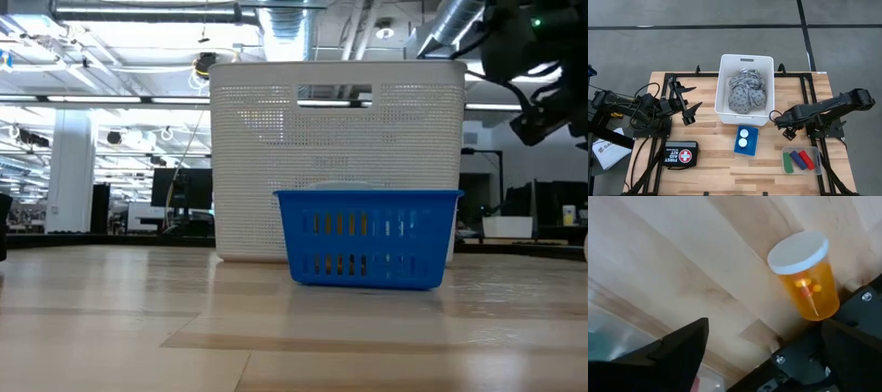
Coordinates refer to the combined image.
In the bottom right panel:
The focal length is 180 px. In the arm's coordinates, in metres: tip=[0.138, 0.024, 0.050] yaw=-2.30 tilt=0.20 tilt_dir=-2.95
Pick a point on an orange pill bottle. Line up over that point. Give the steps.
Orange pill bottle: at (806, 277)
Spot straight below the gripper: (750, 283)
Offset right in the picture: about 0.035 m
Offset up in the picture: about 0.019 m
Picture right, in the arm's axes = (cos(yaw), sin(yaw)) = (cos(-2.30), sin(-2.30)) = (-0.666, -0.746)
Picture up, in the arm's axes = (-sin(yaw), cos(yaw)) = (0.746, -0.666)
Move = offset right * picture right + offset up * picture up = 0.035 * (-0.666, -0.746) + 0.019 * (0.746, -0.666) = (-0.009, -0.039) m
New position = tip + move = (0.138, 0.024) + (-0.009, -0.039) = (0.129, -0.015) m
Distance to move = sqrt((-0.009)^2 + (-0.039)^2) = 0.040 m
Lined up before moving (within 0.02 m)? 0.040 >= 0.02, so no
